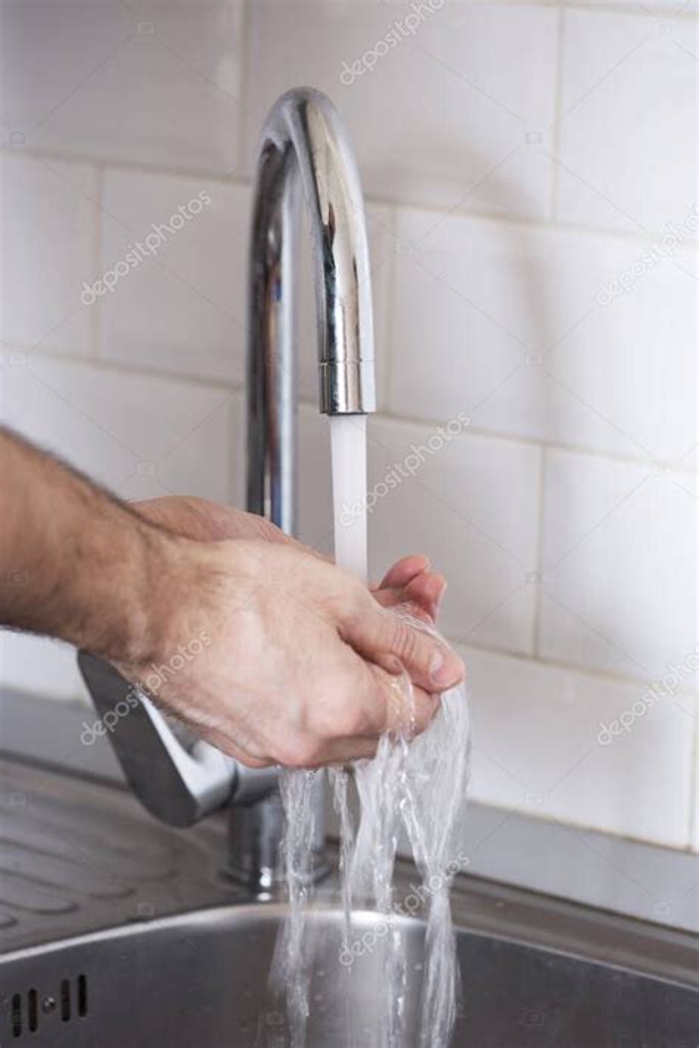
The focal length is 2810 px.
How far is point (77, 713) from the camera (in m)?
1.290
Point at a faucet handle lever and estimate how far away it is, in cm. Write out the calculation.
Location: (165, 755)
Edge pixels: (78, 664), (249, 802)
Span in the image = sqrt((249 - 78)^2 + (802 - 664)^2) = 220 px
True span ≈ 8.6 cm
Depth = focal length * true span / span in the image = 2810 * 8.6 / 220 = 109.8 cm
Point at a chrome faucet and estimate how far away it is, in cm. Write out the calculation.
Location: (273, 459)
Edge pixels: (226, 867), (332, 105)
Span in the image = sqrt((332 - 226)^2 + (867 - 105)^2) = 769 px
True span ≈ 29.8 cm
Depth = focal length * true span / span in the image = 2810 * 29.8 / 769 = 108.9 cm
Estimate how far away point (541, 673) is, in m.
1.144
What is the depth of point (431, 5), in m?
1.131
